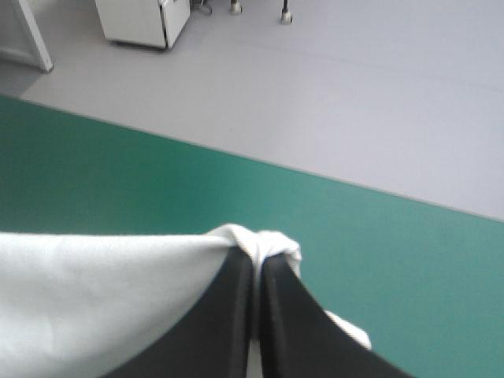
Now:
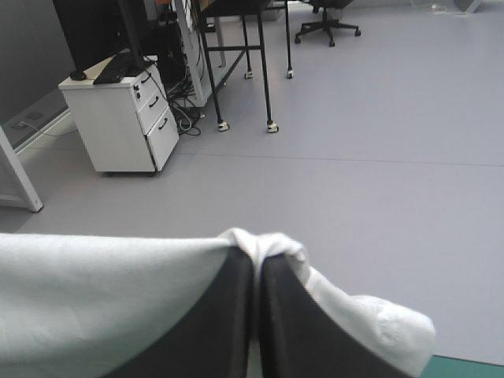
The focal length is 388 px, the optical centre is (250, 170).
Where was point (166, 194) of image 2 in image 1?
[177, 70]
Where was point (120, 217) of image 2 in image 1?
[132, 87]
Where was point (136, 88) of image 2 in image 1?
out of view
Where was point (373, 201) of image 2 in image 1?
[374, 103]
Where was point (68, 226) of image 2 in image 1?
[80, 88]
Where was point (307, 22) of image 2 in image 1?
out of view
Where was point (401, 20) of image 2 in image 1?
out of view
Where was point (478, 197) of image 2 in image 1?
[469, 111]
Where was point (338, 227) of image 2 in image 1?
[338, 121]
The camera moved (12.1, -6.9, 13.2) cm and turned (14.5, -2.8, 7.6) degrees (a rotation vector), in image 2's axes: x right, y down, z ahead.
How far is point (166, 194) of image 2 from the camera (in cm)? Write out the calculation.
Match in image 1: (177, 70)
Lens distortion: small
Without the rotation = (177, 70) rotated by (-14.5, 2.8, -7.6) degrees = (193, 179)
Shift in x = 193 - 166 = 27 px
Pixels from centre = 193 - 250 = -57 px
Depth = (focal length · move right - pixels from centre · move ahead) / shift = (388 · 12.1 - (-57) · 13.2) / 27 = (4694.8 - (-752.4)) / 27 = 5447.2 / 27 = 201.7 cm
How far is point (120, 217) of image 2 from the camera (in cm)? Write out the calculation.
Match in image 1: (132, 87)
Lens distortion: small
Without the rotation = (132, 87) rotated by (-14.5, 2.8, -7.6) degrees = (151, 201)
Shift in x = 151 - 120 = 31 px
Pixels from centre = 151 - 250 = -99 px
Depth = (focal length · move right - pixels from centre · move ahead) / shift = (388 · 12.1 - (-99) · 13.2) / 31 = (4694.8 - (-1306.8)) / 31 = 6001.6 / 31 = 193.6 cm
